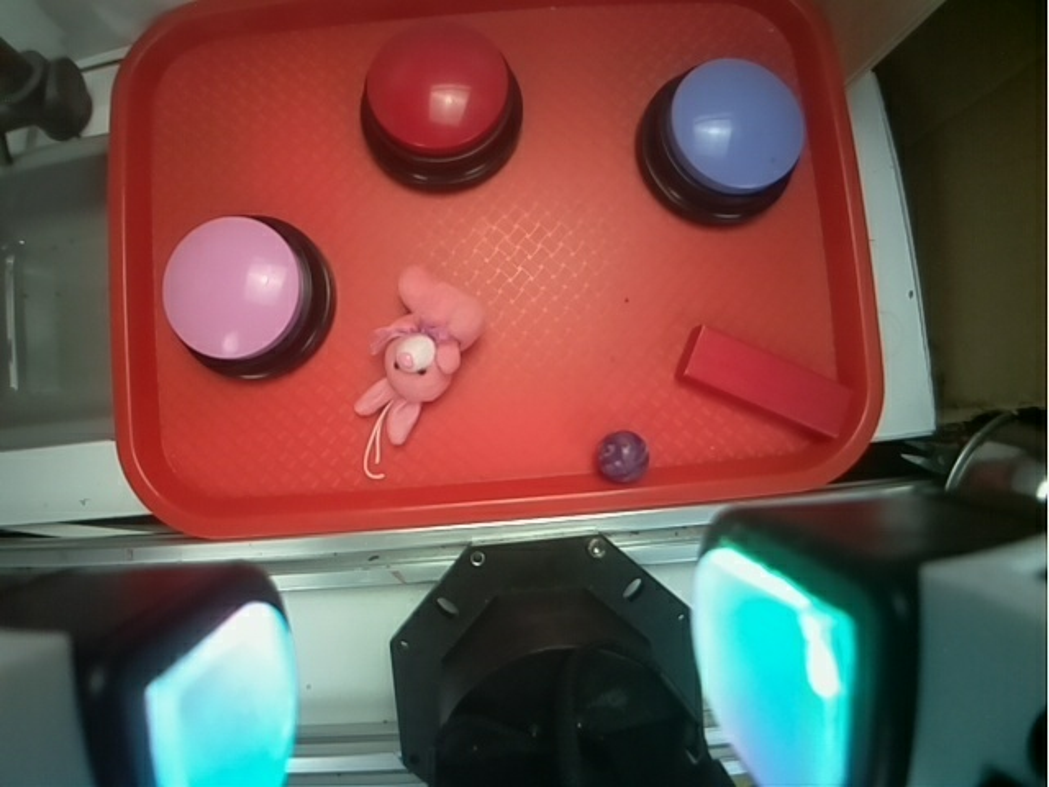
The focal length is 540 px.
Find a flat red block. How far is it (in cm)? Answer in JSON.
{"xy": [762, 379], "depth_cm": 27.9}
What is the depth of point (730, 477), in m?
0.28
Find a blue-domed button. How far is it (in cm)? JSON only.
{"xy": [725, 133], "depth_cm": 25.9}
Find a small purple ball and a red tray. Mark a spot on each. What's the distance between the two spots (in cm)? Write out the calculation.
Small purple ball: at (622, 456), depth ~ 27.2 cm
Red tray: at (541, 295), depth ~ 28.9 cm
Offset in the image plane ~ 9.3 cm
Depth offset = 28.9 - 27.2 = 1.7 cm
Total distance = sqrt(offset in the image plane**2 + depth offset**2) = sqrt(9.3**2 + 1.7**2) = 9.5 cm
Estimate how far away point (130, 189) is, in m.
0.28
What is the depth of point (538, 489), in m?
0.28
